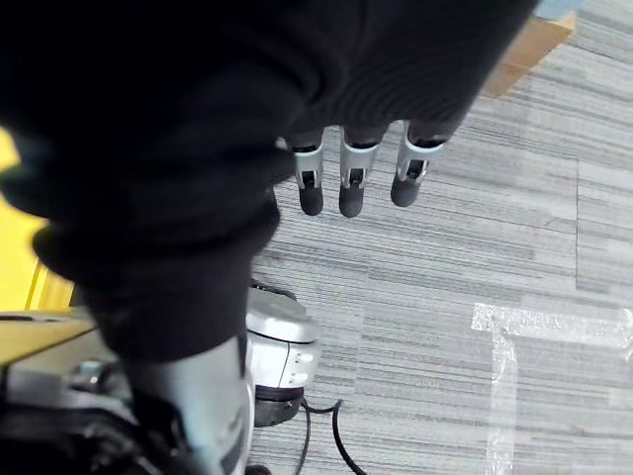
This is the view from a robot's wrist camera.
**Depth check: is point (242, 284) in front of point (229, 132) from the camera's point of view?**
no

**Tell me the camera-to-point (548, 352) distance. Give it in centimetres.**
~64.4 cm

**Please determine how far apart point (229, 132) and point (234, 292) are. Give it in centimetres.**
~4.9 cm

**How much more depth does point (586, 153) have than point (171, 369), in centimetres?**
~62.4 cm

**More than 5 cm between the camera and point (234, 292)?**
yes

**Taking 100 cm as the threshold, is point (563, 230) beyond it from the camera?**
no

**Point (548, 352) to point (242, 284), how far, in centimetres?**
~78.8 cm

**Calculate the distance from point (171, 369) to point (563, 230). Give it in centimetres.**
~85.9 cm

